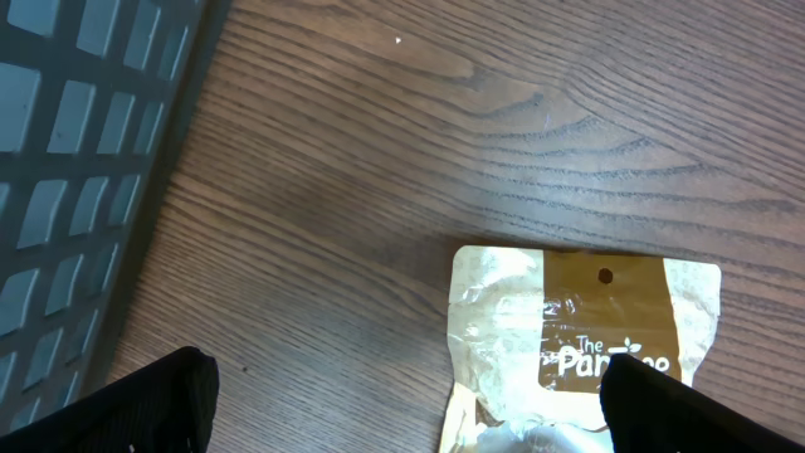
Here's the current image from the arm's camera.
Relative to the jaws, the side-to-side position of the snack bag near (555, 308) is 7.2 centimeters to the right.
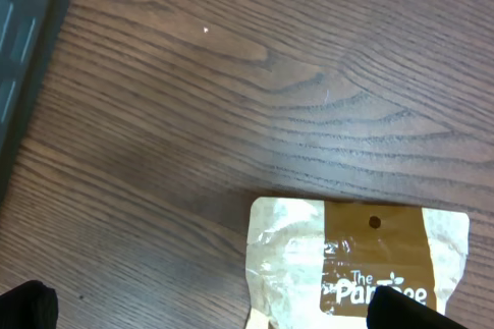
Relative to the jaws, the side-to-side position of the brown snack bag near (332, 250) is 7.3 centimeters to the right.
